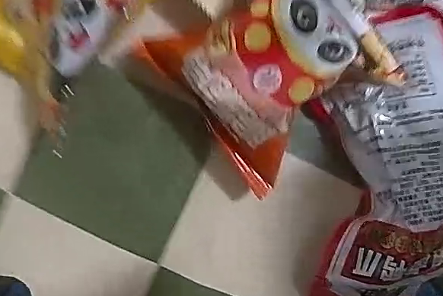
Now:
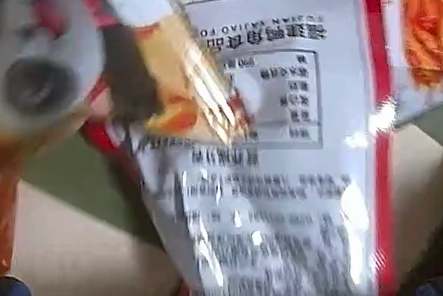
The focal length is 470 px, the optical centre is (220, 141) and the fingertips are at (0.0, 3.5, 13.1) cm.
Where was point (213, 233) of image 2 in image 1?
[390, 146]
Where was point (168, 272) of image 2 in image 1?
[352, 194]
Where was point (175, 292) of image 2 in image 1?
[357, 206]
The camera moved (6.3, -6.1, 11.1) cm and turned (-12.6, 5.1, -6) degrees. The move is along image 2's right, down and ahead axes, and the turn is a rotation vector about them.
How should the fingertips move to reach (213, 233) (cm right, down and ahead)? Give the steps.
Same point in image 1: (390, 146)
Lens distortion: small
Corrected for the turn = (390, 146) rotated by (12.6, -5.1, 6) degrees = (351, 58)
Parallax in y = 58 - 233 = -175 px
Pixels from centre = 58 - 141 = -83 px
Depth = (focal length · move down - pixels from centre · move ahead) / parallax = (470 · (-6.1) - (-83) · 11.1) / (-175) = (-2867 - (-921.3)) / (-175) = -1945.7 / (-175) = 11.1 cm
Right of the camera = (x - centre x) · depth / focal length = (213 - 220) · 11.1 / 470 = -0.2 cm
Down from the camera = (y - centre y) · depth / focal length = (233 - 141) · 11.1 / 470 = 2.2 cm
From the fingertips = (right, down, depth) - fingertips = (-0.2, 2.2, 11.1) - (0.0, 3.5, 13.1) = (-0.2, -1.3, -2.0) cm
Between the fingers? maybe
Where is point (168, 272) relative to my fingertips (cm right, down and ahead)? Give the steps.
Same point in image 1: (352, 194)
Lens distortion: small
Corrected for the turn = (352, 194) rotated by (12.6, -5.1, 6) degrees = (307, 101)
Parallax in y = 101 - 272 = -171 px
Pixels from centre = 101 - 141 = -40 px
Depth = (focal length · move down - pixels from centre · move ahead) / parallax = (470 · (-6.1) - (-40) · 11.1) / (-171) = (-2867 - (-444)) / (-171) = -2423 / (-171) = 14.2 cm
Right of the camera = (x - centre x) · depth / focal length = (168 - 220) · 14.2 / 470 = -1.6 cm
Down from the camera = (y - centre y) · depth / focal length = (272 - 141) · 14.2 / 470 = 4.0 cm
From the fingertips = (right, down, depth) - fingertips = (-1.6, 4.0, 14.2) - (0.0, 3.5, 13.1) = (-1.6, 0.5, 1.1) cm
Between the fingers? maybe
